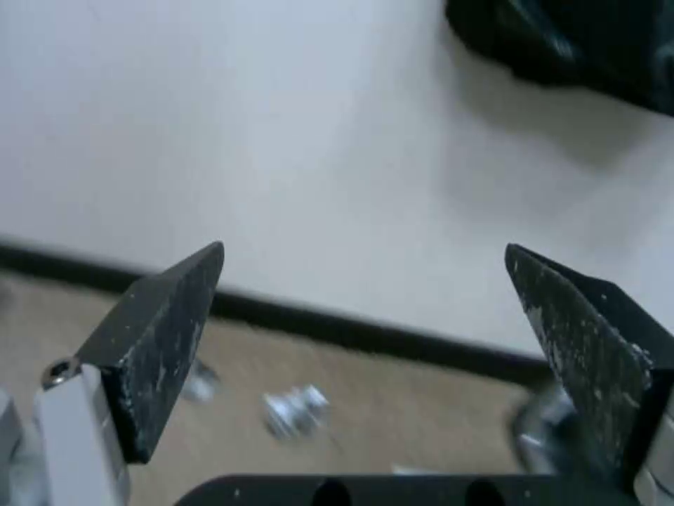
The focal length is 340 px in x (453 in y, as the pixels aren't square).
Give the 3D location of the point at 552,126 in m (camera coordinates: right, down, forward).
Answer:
(0.279, -0.127, 0.443)

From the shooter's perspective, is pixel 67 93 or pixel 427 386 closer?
pixel 67 93

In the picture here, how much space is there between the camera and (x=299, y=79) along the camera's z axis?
1.448 feet

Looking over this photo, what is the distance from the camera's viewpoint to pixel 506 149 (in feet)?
1.515

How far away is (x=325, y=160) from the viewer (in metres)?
0.487

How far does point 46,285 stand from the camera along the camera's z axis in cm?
61.4

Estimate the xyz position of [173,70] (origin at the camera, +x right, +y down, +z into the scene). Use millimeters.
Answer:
(-215, -183, 448)

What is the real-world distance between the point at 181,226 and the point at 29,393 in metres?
0.271

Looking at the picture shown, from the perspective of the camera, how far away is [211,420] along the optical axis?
19.34 inches

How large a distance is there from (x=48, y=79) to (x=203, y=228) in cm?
24.9

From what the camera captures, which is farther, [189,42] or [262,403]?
[262,403]

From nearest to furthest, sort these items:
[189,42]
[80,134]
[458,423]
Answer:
[189,42], [80,134], [458,423]

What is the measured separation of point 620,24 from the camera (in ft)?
1.054

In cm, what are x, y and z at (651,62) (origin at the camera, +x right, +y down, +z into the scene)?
(30.4, -14.1, 33.0)

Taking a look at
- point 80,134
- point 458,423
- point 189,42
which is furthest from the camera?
point 458,423

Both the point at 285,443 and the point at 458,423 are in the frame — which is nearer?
the point at 285,443

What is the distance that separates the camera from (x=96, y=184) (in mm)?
531

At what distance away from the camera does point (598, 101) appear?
427 millimetres

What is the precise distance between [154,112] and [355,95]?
281mm

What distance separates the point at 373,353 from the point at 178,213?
379 mm

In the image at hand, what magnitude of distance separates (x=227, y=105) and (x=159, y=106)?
9.7cm

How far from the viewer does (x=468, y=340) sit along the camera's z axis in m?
0.618

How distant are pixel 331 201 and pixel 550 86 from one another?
291mm
